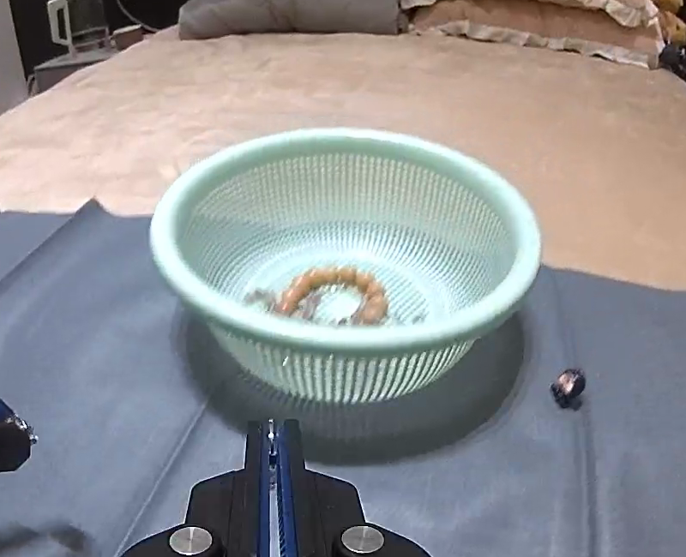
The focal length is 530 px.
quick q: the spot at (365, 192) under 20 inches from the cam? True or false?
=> true
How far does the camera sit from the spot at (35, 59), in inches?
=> 72.9 inches
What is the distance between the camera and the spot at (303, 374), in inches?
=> 9.5 inches
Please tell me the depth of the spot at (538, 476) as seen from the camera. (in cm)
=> 22.9 centimetres
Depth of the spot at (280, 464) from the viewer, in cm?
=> 10.6 centimetres
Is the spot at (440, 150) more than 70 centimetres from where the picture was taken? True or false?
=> false
